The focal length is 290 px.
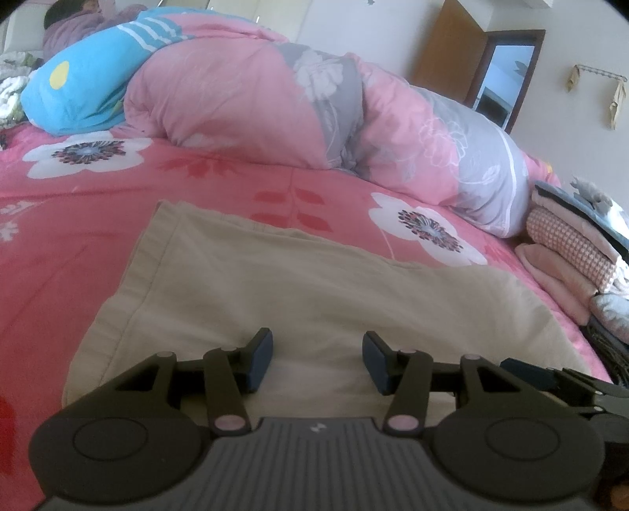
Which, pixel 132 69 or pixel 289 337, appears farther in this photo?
pixel 132 69

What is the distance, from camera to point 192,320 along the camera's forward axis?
0.140 metres

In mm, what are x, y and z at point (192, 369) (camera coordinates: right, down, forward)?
(-41, 33, 87)

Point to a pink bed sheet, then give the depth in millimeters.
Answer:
(79, 221), 210 millimeters

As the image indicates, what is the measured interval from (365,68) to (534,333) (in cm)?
52.6

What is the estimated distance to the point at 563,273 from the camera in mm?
464

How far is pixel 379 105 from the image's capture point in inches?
19.14

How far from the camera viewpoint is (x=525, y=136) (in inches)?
59.38

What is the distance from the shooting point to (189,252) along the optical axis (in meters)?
0.171

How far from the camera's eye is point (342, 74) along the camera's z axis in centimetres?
45.9

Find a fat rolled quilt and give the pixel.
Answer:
(274, 105)

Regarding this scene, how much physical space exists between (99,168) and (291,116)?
32.2 centimetres

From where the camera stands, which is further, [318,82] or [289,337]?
[318,82]

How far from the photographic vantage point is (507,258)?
0.567 m

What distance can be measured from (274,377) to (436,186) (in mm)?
565

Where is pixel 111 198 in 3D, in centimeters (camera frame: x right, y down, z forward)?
(-22.8, -7.9, 26.1)

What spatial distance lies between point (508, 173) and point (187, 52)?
68.9 cm

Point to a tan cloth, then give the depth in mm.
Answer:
[314, 290], 192 mm

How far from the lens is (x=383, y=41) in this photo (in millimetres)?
1873

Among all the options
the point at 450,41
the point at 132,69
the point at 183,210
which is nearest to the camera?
the point at 183,210
